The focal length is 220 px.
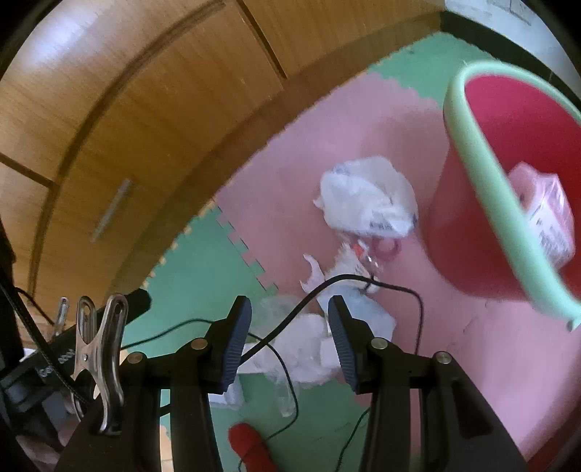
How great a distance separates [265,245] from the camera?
16.48 inches

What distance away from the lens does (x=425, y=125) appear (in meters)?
0.358

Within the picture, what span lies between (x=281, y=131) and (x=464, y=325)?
542 millimetres

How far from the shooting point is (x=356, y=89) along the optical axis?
442mm

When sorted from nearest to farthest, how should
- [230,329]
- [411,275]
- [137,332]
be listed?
[230,329] → [411,275] → [137,332]

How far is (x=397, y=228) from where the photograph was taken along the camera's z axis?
0.304 meters

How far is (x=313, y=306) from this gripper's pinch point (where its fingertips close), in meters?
0.238

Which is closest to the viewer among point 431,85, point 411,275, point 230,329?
point 230,329

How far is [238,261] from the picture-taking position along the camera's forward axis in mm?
431

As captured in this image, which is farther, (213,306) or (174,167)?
(213,306)

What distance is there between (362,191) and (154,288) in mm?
547

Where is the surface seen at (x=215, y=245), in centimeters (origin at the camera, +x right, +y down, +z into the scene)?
(-16.0, 0.5, 46.3)

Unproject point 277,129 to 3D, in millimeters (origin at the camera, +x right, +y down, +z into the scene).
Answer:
(-30, -264, 471)

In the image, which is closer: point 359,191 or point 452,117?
point 452,117

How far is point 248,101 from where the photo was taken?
339 mm

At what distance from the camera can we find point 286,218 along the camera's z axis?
16.43 inches

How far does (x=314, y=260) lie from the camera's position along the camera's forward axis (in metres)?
0.377

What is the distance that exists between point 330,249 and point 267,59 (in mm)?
355

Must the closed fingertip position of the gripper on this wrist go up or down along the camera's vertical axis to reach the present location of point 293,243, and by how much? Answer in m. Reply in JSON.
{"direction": "up", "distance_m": 0.036}

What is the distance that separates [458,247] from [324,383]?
0.947ft

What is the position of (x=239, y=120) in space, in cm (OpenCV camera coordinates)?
(-9.4, -22.6, 36.0)

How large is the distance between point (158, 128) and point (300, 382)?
457 millimetres

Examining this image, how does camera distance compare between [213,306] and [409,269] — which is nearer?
[409,269]

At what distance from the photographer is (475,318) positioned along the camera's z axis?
0.253m

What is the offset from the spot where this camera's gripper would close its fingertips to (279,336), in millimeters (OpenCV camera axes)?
(-18, 106, 196)

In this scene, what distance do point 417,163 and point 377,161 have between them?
88mm

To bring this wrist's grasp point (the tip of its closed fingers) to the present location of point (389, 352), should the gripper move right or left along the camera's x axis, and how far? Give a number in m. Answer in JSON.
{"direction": "right", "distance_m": 0.036}
